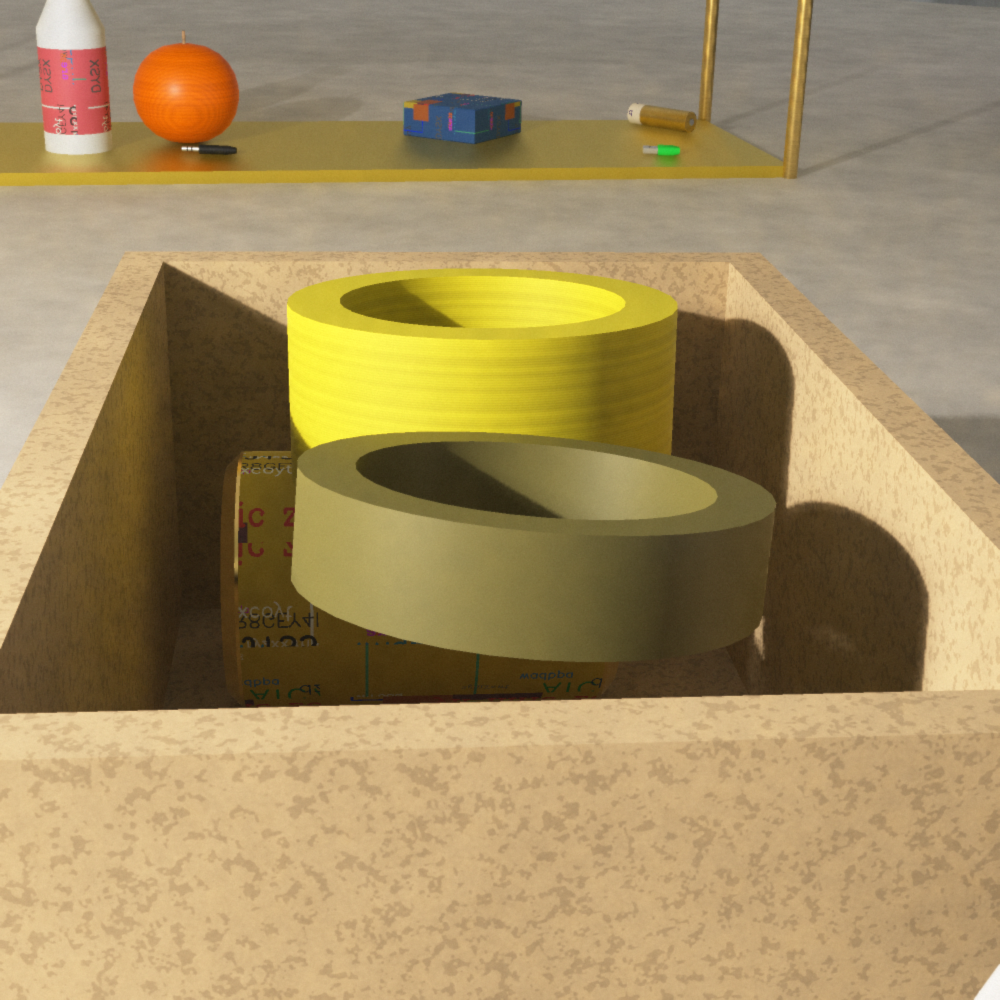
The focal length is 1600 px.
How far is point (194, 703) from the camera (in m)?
0.472
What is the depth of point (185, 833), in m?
0.228
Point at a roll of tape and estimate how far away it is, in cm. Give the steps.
Location: (482, 367)
Endpoints: (289, 383), (675, 350)
Size in pixels = √((675 - 289)² + (383 - 350)²) = 387 px
True size ≈ 10.0 cm
Distance = focal length × true size / size in pixels = 1600 × 10.0 / 387 = 41.3 cm
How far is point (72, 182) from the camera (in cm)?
118.5
